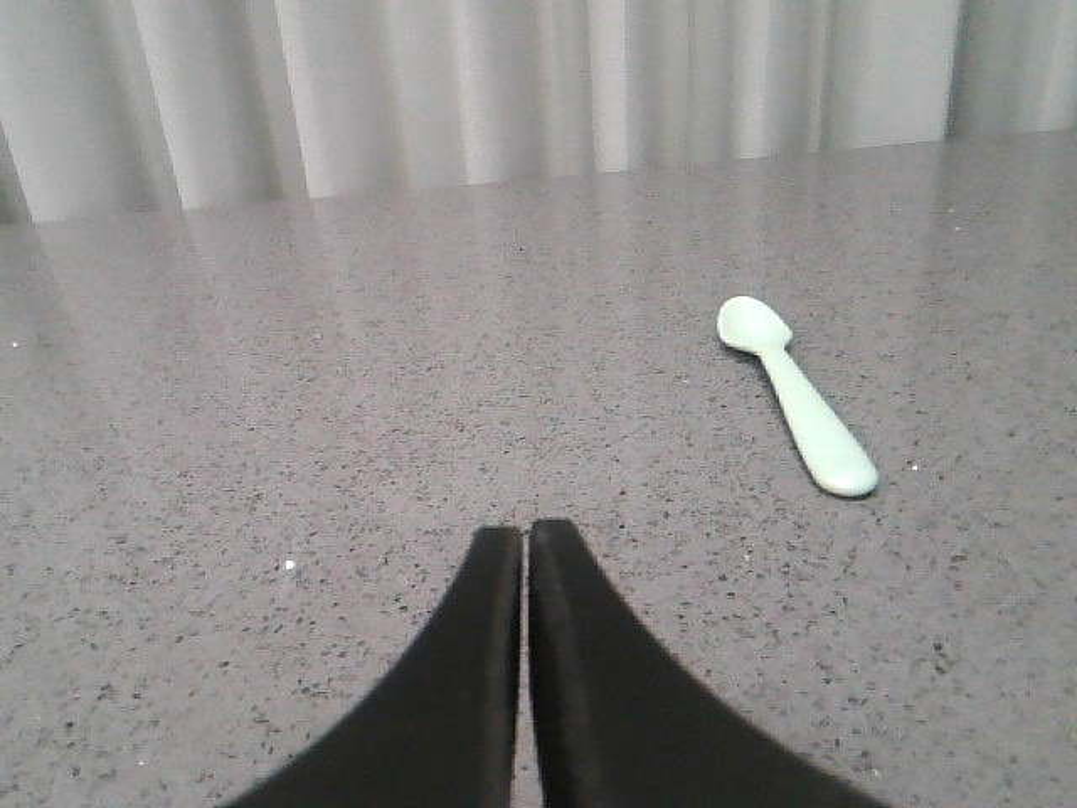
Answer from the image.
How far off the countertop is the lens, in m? 0.183 meters
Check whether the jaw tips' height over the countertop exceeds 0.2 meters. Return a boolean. False
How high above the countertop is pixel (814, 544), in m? 0.000 meters
